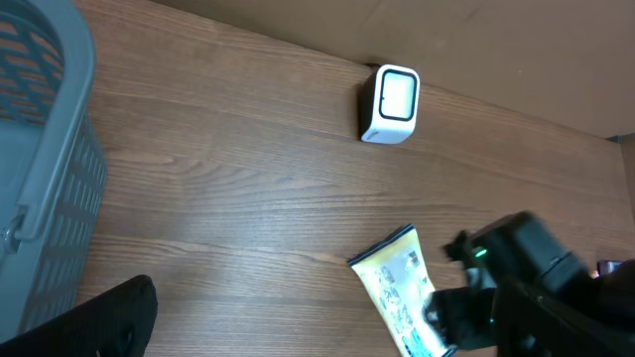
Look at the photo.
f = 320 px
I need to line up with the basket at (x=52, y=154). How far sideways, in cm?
My estimate is 16.2 centimeters left.

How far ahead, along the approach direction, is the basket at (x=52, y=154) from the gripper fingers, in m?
About 0.110 meters, forward only.

